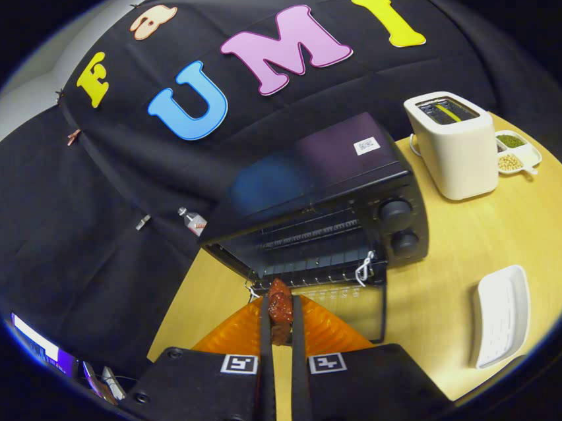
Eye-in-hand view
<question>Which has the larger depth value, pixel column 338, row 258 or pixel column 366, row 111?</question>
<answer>Pixel column 366, row 111.</answer>
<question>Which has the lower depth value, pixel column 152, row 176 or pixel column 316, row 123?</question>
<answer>Pixel column 316, row 123.</answer>
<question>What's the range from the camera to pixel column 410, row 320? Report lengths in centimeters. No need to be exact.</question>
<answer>21 centimeters.</answer>
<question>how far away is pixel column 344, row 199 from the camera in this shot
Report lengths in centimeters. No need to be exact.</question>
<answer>21 centimeters.</answer>
